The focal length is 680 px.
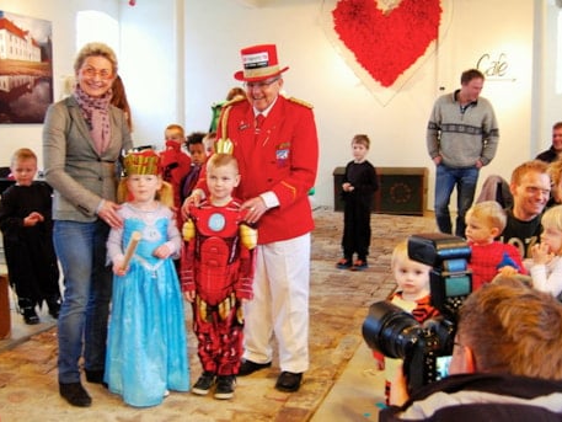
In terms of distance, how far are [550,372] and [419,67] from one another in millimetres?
10181

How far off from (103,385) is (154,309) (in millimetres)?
576

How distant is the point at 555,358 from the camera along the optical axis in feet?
3.98

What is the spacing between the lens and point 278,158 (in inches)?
128

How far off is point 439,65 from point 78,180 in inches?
340

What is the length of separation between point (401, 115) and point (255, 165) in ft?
27.1

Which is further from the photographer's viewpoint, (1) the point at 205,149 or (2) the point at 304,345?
(1) the point at 205,149

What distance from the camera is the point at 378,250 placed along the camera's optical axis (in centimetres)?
744

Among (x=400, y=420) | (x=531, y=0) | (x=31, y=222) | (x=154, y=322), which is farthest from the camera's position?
(x=531, y=0)

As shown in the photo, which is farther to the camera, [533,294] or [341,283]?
[341,283]

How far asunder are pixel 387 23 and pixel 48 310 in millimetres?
8002

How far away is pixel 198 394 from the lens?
3273mm

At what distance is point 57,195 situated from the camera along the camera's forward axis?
3101mm

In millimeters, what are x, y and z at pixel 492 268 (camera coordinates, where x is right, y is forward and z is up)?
(942, 3086, -258)

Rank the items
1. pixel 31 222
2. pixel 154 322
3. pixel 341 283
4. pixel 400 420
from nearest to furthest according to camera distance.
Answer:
pixel 400 420 < pixel 154 322 < pixel 31 222 < pixel 341 283

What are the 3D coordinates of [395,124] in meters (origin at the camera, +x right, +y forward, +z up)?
(1.86, 11.21, 1.40)

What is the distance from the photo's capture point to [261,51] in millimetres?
3153

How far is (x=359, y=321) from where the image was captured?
15.3 ft

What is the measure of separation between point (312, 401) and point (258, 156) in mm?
1191

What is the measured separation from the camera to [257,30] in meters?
11.9

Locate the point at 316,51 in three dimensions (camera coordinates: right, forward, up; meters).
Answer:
(0.60, 11.54, 2.69)

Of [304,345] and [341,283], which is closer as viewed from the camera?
[304,345]

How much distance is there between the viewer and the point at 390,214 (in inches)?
421
